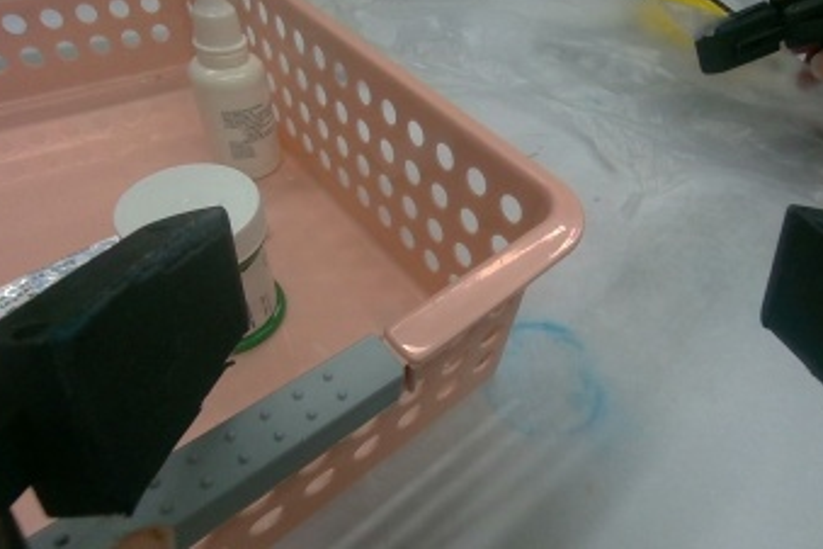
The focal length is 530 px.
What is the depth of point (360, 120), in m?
0.198
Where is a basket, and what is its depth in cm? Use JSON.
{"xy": [423, 219], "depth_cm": 19.3}
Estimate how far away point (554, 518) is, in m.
0.164
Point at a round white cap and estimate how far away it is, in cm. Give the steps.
Position in the image: (190, 188)
Edge pixels: (126, 190), (266, 221)
Span in the image = √((266 − 126)² + (221 − 190)²) = 143 px
Actual span ≈ 4.3 cm
Depth = focal length × actual span ÷ span in the image = 530 × 4.3 ÷ 143 = 15.9 cm
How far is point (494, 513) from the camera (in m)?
0.163
